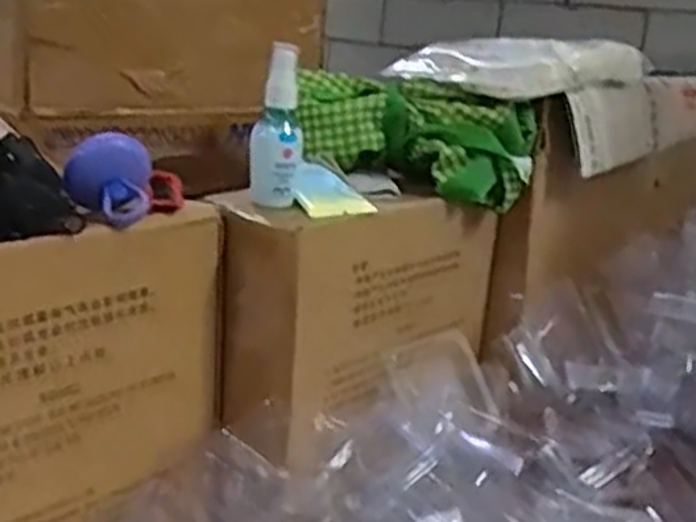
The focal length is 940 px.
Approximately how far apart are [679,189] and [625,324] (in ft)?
0.692

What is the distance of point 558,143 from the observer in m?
0.876

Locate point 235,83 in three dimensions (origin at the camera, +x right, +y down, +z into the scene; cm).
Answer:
(-12.8, -20.2, 106.7)

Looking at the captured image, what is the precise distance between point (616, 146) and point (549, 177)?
3.32 inches

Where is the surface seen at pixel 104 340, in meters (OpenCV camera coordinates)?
(-0.165, 0.054, 0.638)

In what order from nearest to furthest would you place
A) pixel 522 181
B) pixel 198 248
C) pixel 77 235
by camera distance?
pixel 77 235, pixel 198 248, pixel 522 181

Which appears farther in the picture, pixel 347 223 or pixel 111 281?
pixel 347 223

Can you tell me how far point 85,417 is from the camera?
0.638m

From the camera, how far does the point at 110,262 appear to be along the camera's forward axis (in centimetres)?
62.2

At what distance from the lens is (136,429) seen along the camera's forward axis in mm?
675

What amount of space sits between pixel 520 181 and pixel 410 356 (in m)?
0.180

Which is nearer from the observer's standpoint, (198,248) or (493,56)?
(198,248)

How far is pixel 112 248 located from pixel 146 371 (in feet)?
0.328

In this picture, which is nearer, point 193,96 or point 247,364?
point 247,364

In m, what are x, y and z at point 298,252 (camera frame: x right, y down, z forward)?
(-0.035, -0.006, 0.671)

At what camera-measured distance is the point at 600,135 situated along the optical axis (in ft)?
2.885

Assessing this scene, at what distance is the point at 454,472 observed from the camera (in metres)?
0.711

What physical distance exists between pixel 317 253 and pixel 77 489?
235 mm

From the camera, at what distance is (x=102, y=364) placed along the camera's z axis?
644 mm

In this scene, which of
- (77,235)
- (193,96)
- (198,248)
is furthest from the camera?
(193,96)

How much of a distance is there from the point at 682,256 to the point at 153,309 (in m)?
0.562

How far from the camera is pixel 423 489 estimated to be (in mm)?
703

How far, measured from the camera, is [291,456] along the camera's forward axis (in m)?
0.724
